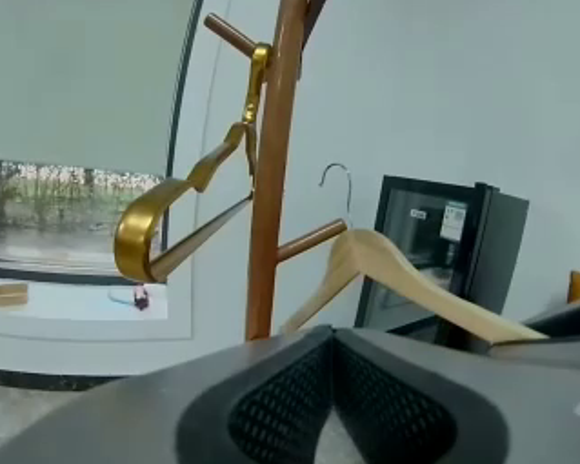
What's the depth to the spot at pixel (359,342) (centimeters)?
9.9 centimeters
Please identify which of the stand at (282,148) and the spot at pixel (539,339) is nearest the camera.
The spot at pixel (539,339)
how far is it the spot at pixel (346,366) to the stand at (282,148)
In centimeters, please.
23.2 centimeters
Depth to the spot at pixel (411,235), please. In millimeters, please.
813 millimeters
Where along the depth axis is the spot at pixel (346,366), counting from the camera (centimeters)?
10.1 centimeters
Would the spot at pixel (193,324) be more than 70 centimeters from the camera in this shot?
Yes
